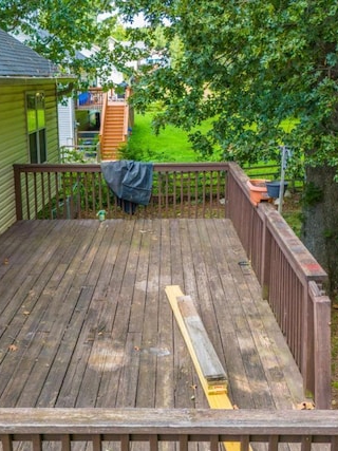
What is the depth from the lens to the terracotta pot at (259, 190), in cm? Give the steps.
Edges: (257, 178), (257, 206)
Physical size across the line of sight: about 27.2 cm
Size in pixels = 206 - 178 = 28 px
Focal length: about 520 px
Depth = focal length * physical size / size in pixels = 520 * 27.2 / 28 = 505.1 cm
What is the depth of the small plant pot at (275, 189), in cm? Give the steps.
Edges: (265, 185), (287, 185)
Physical size across the line of sight: about 20.9 cm
Size in pixels = 287 - 265 = 22 px
Depth = focal length * physical size / size in pixels = 520 * 20.9 / 22 = 494.0 cm
